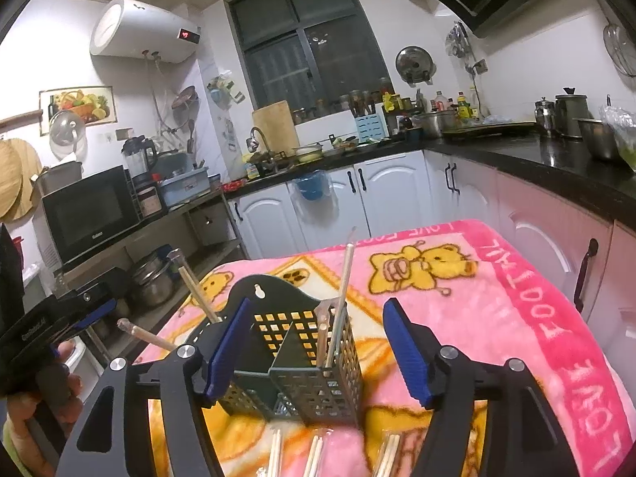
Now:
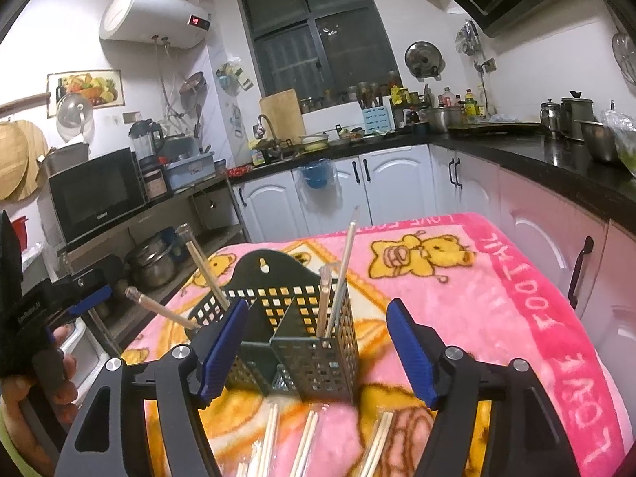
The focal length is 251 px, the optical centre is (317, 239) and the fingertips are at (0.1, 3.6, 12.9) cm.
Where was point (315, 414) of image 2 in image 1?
[320, 439]
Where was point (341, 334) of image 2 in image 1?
[343, 358]
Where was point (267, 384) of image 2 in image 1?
[268, 410]
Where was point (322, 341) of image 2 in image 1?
[323, 370]
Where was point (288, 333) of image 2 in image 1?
[288, 362]
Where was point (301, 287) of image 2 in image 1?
[299, 312]
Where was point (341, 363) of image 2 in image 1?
[344, 388]
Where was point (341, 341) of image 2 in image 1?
[343, 365]
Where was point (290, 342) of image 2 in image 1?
[289, 372]
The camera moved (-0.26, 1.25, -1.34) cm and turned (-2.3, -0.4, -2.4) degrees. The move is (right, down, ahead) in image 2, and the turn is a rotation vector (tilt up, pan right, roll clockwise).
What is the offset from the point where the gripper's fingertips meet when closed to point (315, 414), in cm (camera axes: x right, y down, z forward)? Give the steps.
Match in image 1: (320, 439)
Lens distortion: too large to triangulate
Depth by eye ≈ 22.4 cm
Right of the camera ≈ -0.1 cm
Down from the camera ≈ 18.9 cm
From the fingertips = (right, down, depth) - fingertips = (-0.1, 18.9, 22.4) - (0.1, 3.6, 12.9) = (-0.2, 15.3, 9.5) cm
Between the fingers? no
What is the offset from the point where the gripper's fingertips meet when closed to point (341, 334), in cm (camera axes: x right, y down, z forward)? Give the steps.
Match in image 1: (343, 358)
Lens distortion: too large to triangulate
Depth by eye ≈ 21.3 cm
Right of the camera ≈ 2.2 cm
Down from the camera ≈ 8.4 cm
From the fingertips = (right, down, depth) - fingertips = (2.2, 8.4, 21.3) - (0.1, 3.6, 12.9) = (2.1, 4.8, 8.4) cm
Between the fingers? no
